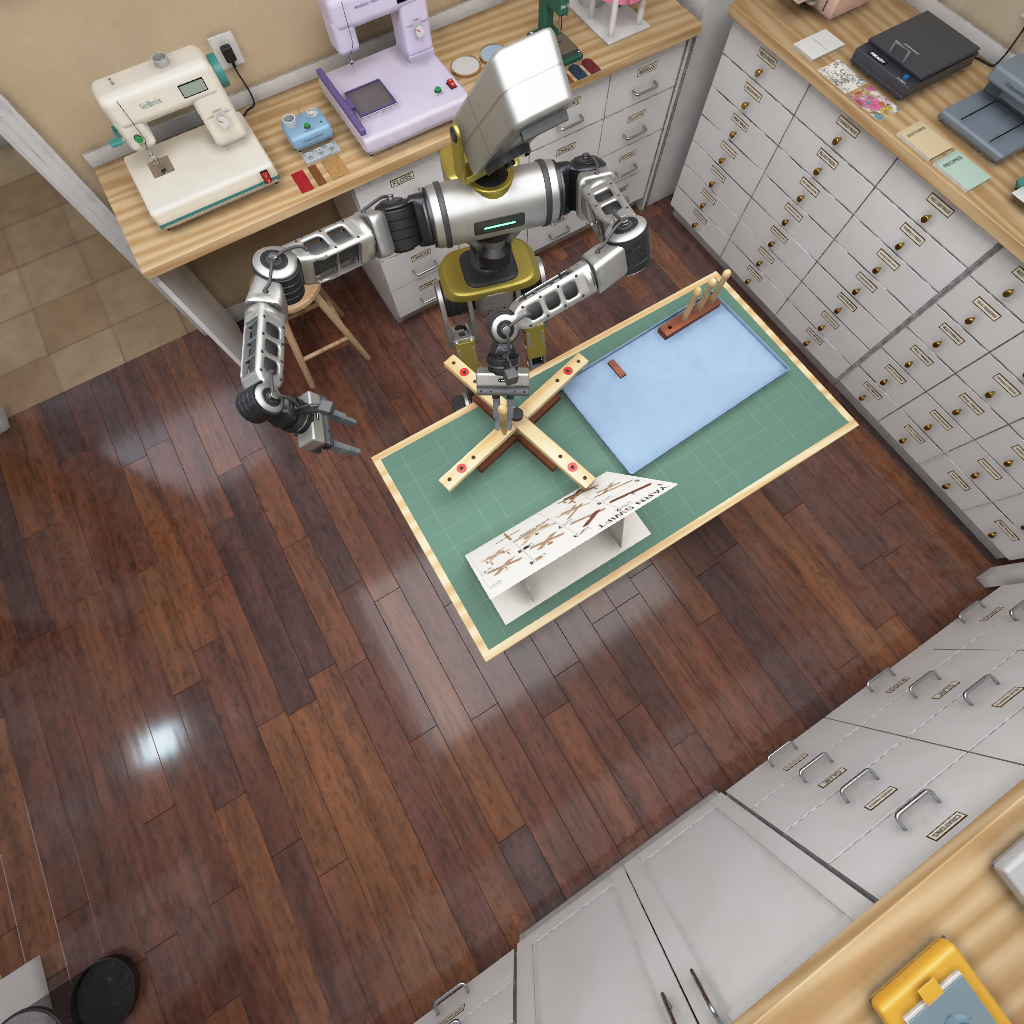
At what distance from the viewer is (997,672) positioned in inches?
53.34

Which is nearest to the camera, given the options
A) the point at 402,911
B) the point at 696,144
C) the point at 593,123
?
the point at 402,911

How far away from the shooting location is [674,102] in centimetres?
205.7

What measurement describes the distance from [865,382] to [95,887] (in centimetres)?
367.8

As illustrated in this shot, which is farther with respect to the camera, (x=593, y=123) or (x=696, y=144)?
(x=696, y=144)

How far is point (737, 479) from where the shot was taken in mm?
1145

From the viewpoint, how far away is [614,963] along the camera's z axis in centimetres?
119.1

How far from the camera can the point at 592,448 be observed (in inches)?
46.26

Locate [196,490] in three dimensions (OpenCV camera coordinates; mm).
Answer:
(-1465, -100, 2076)

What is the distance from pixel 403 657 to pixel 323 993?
3.677 ft

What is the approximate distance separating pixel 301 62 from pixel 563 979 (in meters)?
3.11

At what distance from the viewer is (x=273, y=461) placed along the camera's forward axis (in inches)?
83.15

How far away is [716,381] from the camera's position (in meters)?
1.22

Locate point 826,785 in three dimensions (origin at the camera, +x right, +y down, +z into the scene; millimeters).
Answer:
(940, 818, 1337)

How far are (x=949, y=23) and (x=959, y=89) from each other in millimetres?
309

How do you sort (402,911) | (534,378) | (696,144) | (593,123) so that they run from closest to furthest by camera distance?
(534,378), (402,911), (593,123), (696,144)

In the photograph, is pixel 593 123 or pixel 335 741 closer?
pixel 335 741

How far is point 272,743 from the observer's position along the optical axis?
1.77 metres

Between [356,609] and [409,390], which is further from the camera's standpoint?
[409,390]

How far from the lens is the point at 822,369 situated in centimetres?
219.3

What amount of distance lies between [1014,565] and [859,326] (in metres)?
1.16

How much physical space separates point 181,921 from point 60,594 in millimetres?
1399

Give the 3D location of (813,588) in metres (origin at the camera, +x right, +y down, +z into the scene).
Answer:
(1.289, 0.327, 1.911)
